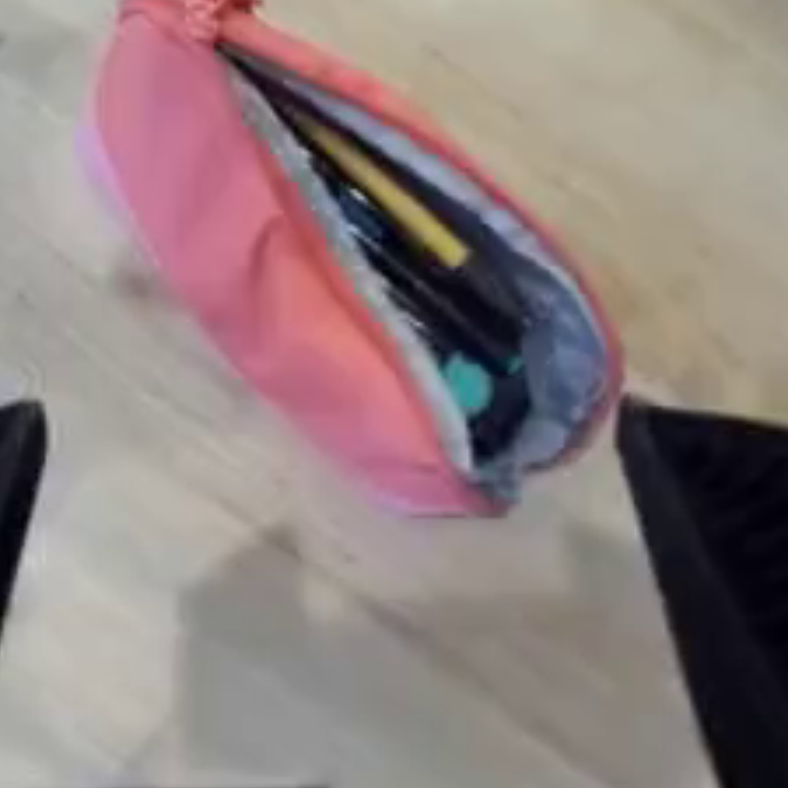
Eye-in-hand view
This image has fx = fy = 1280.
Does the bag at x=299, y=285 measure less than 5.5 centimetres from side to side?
No
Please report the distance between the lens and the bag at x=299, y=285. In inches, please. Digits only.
17.1
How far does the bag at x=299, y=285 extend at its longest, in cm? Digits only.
22.3
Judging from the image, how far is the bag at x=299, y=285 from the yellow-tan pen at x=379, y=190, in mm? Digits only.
53
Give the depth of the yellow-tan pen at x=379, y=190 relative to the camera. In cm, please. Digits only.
46.2
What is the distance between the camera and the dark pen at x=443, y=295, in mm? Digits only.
471
